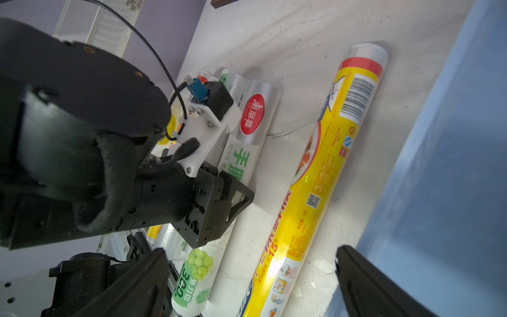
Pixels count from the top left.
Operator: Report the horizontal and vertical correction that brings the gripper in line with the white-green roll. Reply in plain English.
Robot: Slide 5 mm to the left and 7 mm up.
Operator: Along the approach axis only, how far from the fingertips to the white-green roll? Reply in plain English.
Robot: Around 174 mm forward.
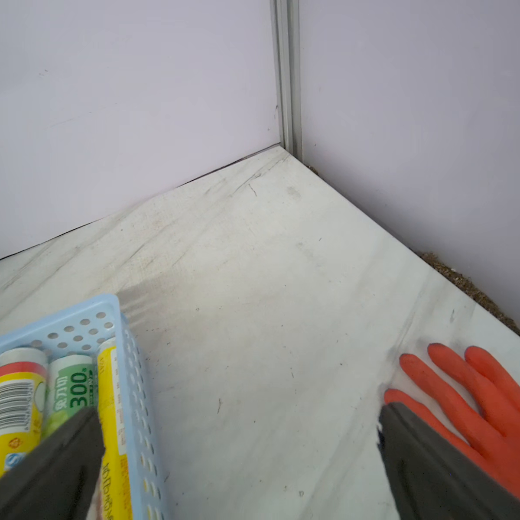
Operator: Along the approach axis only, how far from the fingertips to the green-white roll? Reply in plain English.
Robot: Around 120 mm forward.
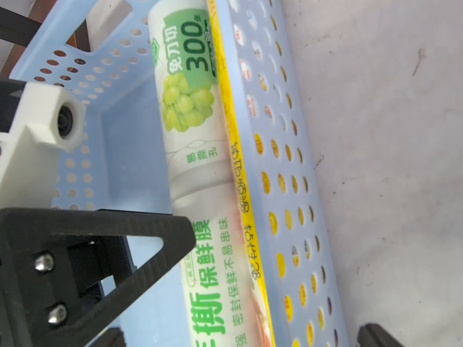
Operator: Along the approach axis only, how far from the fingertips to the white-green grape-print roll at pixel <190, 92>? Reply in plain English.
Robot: Around 107 mm forward.
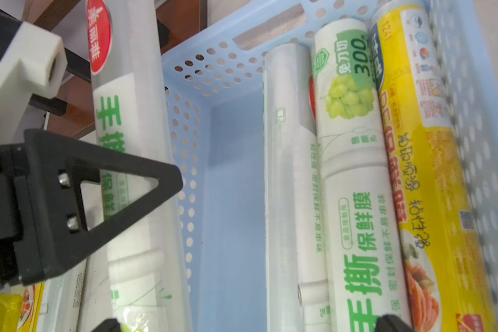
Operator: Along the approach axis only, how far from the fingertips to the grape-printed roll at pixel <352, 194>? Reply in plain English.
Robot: Around 94 mm forward.
